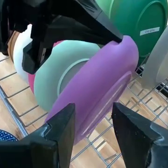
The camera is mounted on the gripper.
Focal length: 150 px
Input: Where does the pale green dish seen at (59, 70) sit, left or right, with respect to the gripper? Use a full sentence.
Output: Horizontally, the pale green dish seen at (59, 70) is offset from the gripper to the left.
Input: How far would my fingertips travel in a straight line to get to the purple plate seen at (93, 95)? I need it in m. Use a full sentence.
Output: The purple plate seen at (93, 95) lies roughly 0.026 metres from the fingertips.
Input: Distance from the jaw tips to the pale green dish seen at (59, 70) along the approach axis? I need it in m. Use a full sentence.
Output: Along the tool axis, the pale green dish seen at (59, 70) sits beyond the tool tip by 0.187 metres.
